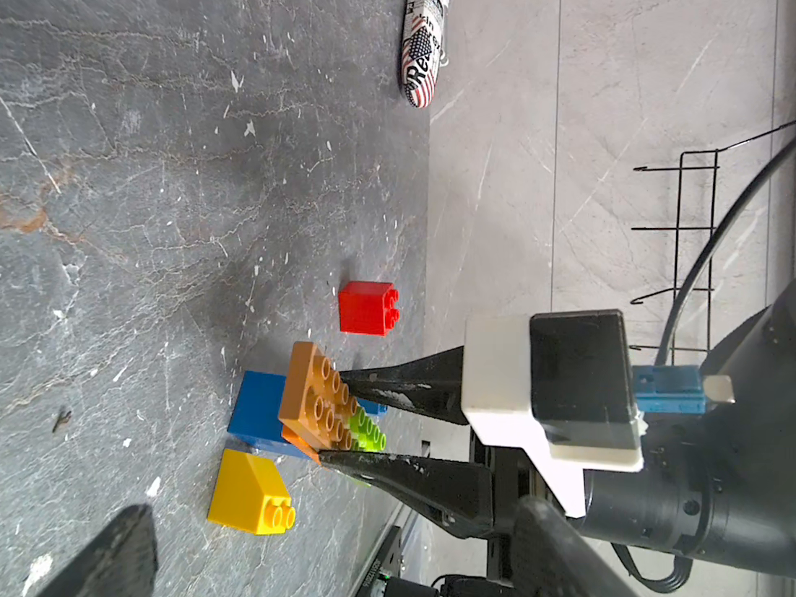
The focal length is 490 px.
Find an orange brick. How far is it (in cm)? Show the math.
Pixel: (318, 404)
Edges: (315, 449), (318, 350)
Apparent span = √((318 − 315)² + (449 − 350)²) = 99 px
Physical span ≈ 4.5 cm
Depth = focal length × physical span ÷ apparent span = 490 × 4.5 ÷ 99 = 22.3 cm
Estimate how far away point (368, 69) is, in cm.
43.8
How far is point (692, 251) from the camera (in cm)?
64.5
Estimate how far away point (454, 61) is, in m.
0.755
